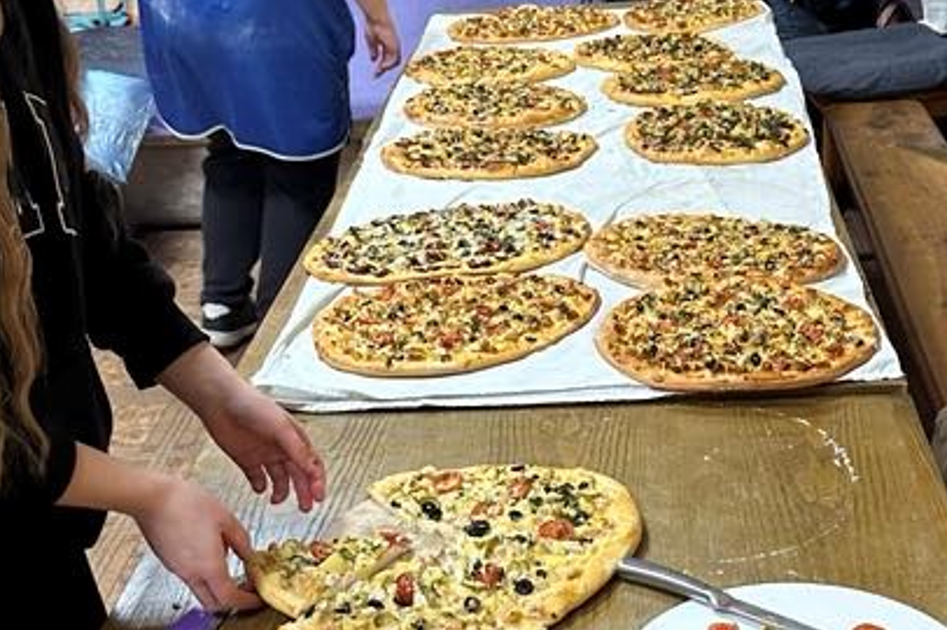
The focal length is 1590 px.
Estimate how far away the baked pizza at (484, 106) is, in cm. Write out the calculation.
Edges: (403, 104), (587, 106)
Physical size: about 34.6 cm
Size in the image = sqrt((587 - 403)^2 + (106 - 104)^2) = 184 px
Depth = focal length * physical size / size in the image = 1590 * 34.6 / 184 = 299.0 cm
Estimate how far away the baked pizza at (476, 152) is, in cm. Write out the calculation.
Edges: (381, 152), (597, 152)
Physical size: about 37.2 cm
Size in the image = 597 - 381 = 216 px
Depth = focal length * physical size / size in the image = 1590 * 37.2 / 216 = 273.8 cm
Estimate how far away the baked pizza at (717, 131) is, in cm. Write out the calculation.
Edges: (624, 139), (809, 132)
Physical size: about 32.0 cm
Size in the image = sqrt((809 - 624)^2 + (139 - 132)^2) = 185 px
Depth = focal length * physical size / size in the image = 1590 * 32.0 / 185 = 275.0 cm
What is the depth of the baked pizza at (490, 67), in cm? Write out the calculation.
Edges: (406, 66), (575, 65)
Physical size: about 35.4 cm
Size in the image = sqrt((575 - 406)^2 + (66 - 65)^2) = 169 px
Depth = focal length * physical size / size in the image = 1590 * 35.4 / 169 = 333.1 cm
